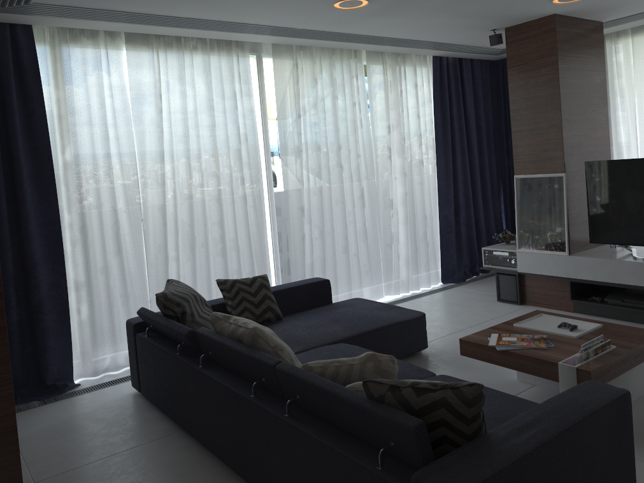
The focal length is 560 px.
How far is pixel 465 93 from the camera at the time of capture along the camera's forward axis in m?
6.43

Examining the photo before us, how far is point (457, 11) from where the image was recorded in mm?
4279

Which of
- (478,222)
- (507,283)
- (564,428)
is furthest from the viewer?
(478,222)

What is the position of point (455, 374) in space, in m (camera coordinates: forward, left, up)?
(3.77, -0.87, -0.87)

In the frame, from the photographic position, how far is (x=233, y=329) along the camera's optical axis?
284cm

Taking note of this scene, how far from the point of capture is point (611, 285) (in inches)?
179

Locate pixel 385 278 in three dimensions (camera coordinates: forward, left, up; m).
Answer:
(5.89, -0.65, -0.38)

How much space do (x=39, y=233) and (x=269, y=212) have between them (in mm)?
1946

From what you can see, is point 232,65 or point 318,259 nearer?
point 232,65

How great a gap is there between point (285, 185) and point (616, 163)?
2782 mm

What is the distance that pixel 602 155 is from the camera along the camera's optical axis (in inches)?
201

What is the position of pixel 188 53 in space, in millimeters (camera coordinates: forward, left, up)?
(4523, 1099, 1549)

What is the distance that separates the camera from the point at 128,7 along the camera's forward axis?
3521 millimetres

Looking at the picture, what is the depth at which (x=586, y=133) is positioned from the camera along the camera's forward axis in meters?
4.94

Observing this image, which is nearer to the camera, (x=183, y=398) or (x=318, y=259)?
(x=183, y=398)

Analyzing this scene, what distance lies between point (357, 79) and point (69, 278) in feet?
10.4

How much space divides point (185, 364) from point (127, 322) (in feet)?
3.21

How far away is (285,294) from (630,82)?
163 inches

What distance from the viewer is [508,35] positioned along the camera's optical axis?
4.97 meters

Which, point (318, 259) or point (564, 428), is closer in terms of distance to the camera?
point (564, 428)

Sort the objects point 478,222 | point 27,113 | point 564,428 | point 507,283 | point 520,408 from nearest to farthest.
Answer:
point 564,428 → point 520,408 → point 27,113 → point 507,283 → point 478,222

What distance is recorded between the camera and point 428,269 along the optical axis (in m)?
6.21

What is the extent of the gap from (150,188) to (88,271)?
784 mm
